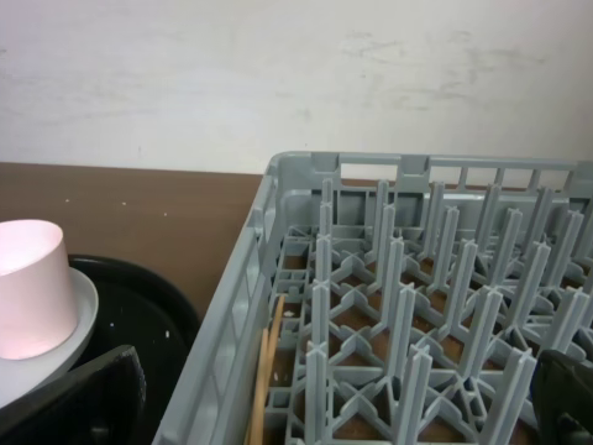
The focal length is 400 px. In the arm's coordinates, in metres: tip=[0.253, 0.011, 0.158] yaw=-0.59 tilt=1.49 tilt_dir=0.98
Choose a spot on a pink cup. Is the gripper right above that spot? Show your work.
Pink cup: pixel (6, 289)
Going straight down, the gripper lands: below the image
Offset right in the image ≈ -0.208 m
Offset up in the image ≈ 0.134 m
Image right, in the arm's axes = (cos(yaw), sin(yaw)) = (cos(-0.59), sin(-0.59)) = (0.831, -0.556)
Image up, in the arm's axes = (-sin(yaw), cos(yaw)) = (0.556, 0.831)
Move = offset right × image right + offset up × image up = -0.208 × (0.831, -0.556) + 0.134 × (0.556, 0.831) = (-0.098, 0.227) m
Target = tip + move = (0.253, 0.011) + (-0.098, 0.227) = (0.155, 0.238) m
Distance to move = √((-0.098)² + 0.227²) = 0.247 m
Lined up (within 0.02 m)? 0.247 ≥ 0.02, so no
